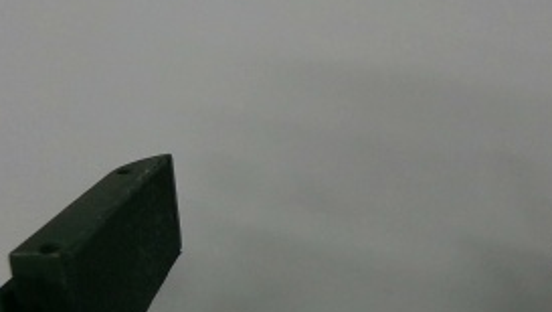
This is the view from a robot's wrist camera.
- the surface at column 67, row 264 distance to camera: 0.062 m
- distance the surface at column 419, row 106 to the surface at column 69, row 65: 0.124 m
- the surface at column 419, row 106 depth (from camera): 0.136 m
